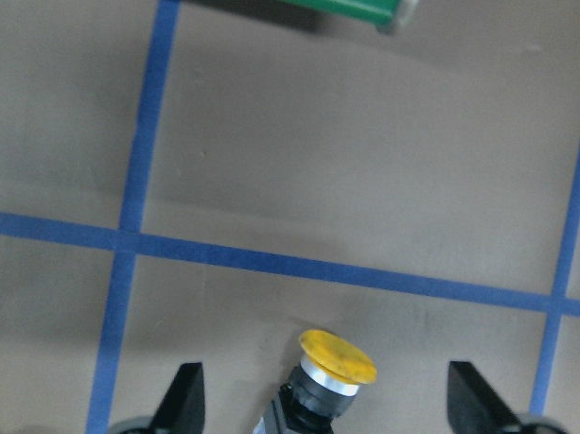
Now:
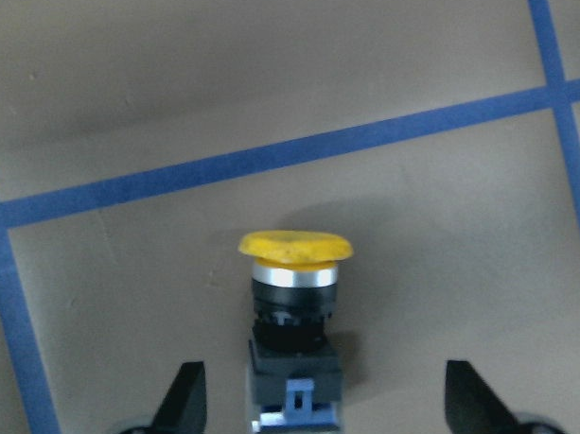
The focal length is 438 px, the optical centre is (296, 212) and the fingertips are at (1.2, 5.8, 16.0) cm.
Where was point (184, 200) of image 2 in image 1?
[268, 281]
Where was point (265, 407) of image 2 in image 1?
out of view
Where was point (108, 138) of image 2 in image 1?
[234, 217]
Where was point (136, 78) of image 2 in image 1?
[272, 181]
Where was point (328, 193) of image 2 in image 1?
[368, 315]
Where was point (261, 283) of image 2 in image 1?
[305, 373]
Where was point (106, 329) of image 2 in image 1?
[174, 352]
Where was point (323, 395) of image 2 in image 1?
out of view
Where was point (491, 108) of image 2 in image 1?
[505, 297]
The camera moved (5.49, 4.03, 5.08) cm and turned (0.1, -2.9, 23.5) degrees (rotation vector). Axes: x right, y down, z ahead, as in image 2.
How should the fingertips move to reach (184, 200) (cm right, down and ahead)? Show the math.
Match in image 1: (268, 281)
Lens distortion: small
Without the rotation = (268, 281) rotated by (-0.1, 2.9, -23.5) degrees = (320, 283)
Parallax in x = 320 - 184 = 136 px
Pixels from centre = 320 - 296 = 24 px
Depth = (focal length · move right - pixels from centre · move ahead) / parallax = (438 · 5.49 - 24 · 5.08) / 136 = (2404.62 - 121.92) / 136 = 2282.7 / 136 = 16.8 cm
Right of the camera = (x - centre x) · depth / focal length = (184 - 296) · 16.8 / 438 = -4.3 cm
Down from the camera = (y - centre y) · depth / focal length = (200 - 212) · 16.8 / 438 = -0.5 cm
From the fingertips = (right, down, depth) - fingertips = (-4.3, -0.5, 16.8) - (1.2, 5.8, 16.0) = (-5.5, -6.3, 0.8) cm
Is that point where the fingertips would close? no
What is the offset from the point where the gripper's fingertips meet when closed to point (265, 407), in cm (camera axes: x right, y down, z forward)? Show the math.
Match in image 1: out of view, so can't triangulate
Depth by eye ≈ 14.1 cm
Right of the camera = (x - centre x) · depth / focal length = (265 - 296) · 14.1 / 438 = -1.0 cm
Down from the camera = (y - centre y) · depth / focal length = (407 - 212) · 14.1 / 438 = 6.3 cm
From the fingertips = (right, down, depth) - fingertips = (-1.0, 6.3, 14.1) - (1.2, 5.8, 16.0) = (-2.2, 0.5, -1.9) cm
Is that point where the fingertips would close? maybe
